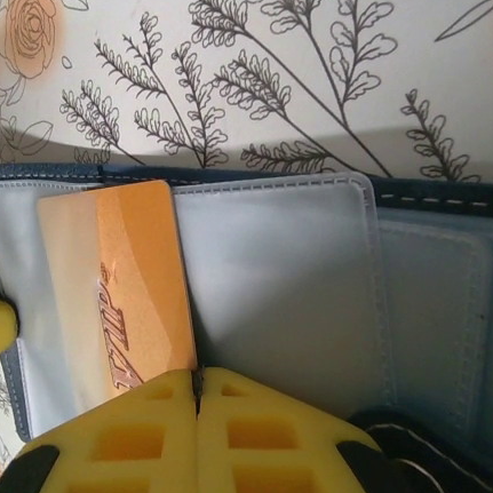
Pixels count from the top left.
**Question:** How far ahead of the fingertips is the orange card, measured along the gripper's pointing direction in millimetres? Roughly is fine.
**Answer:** 23 mm

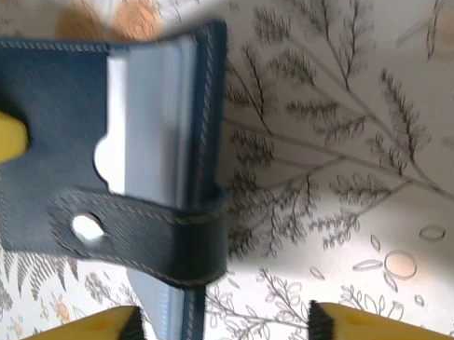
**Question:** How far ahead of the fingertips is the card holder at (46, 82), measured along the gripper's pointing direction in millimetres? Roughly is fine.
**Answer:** 94 mm

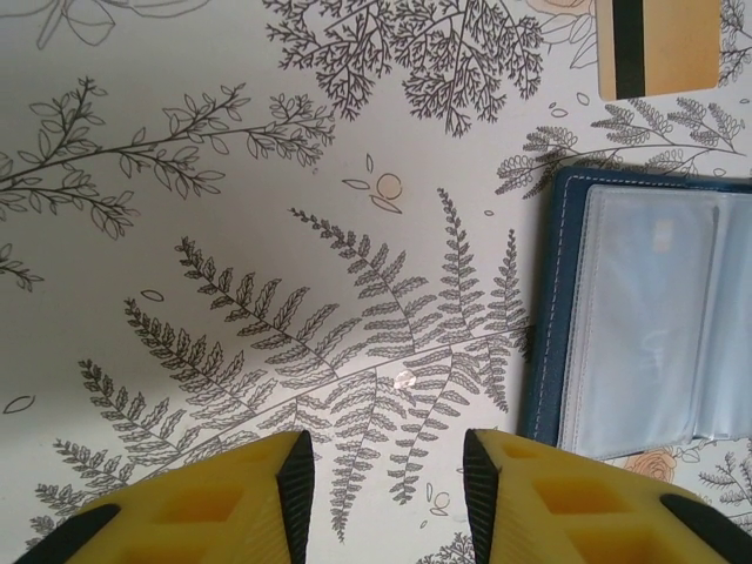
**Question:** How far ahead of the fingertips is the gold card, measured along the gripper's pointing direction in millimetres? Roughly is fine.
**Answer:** 103 mm

